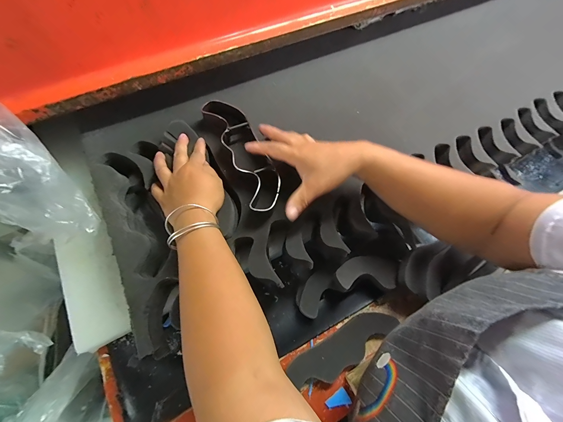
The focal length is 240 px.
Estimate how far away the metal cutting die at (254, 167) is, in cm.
38.2
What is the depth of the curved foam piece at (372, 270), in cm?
38.1
